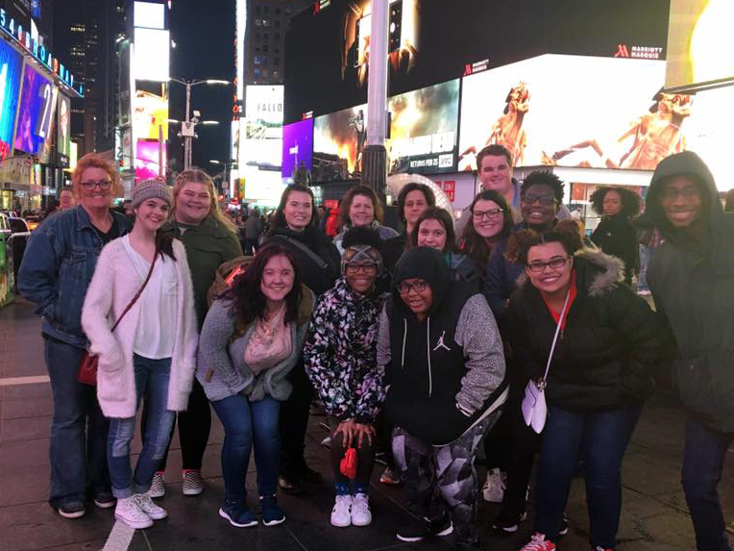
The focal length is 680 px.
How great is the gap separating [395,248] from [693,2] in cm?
871

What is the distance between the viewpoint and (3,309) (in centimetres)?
1277

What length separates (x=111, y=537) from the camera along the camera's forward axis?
3.87 m

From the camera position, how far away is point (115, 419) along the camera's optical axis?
3.95 meters

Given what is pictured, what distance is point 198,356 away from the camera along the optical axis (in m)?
4.07

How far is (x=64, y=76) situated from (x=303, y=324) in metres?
56.7

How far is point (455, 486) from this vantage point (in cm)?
352

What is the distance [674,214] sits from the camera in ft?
10.1

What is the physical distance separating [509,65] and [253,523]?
29982 mm

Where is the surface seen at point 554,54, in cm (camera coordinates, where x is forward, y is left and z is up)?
(2878, -797, 938)

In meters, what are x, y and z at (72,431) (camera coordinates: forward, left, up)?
(4.09, 1.75, -0.93)

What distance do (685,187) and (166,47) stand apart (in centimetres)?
7600

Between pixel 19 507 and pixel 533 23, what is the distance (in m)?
30.0

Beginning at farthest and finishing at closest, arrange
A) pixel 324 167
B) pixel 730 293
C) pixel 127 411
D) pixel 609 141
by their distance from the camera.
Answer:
pixel 324 167 > pixel 609 141 > pixel 127 411 > pixel 730 293

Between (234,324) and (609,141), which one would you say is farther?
(609,141)

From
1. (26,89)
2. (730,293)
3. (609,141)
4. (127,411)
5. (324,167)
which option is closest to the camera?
(730,293)

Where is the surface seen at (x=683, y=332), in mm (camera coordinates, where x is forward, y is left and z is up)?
(3113, -1457, -261)

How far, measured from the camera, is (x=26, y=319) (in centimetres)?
1160

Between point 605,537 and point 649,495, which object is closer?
point 605,537

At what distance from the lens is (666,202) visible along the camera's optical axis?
10.3 feet

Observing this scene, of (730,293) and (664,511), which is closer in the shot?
(730,293)

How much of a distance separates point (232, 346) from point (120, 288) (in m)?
0.71

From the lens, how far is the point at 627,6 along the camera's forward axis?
96.0ft
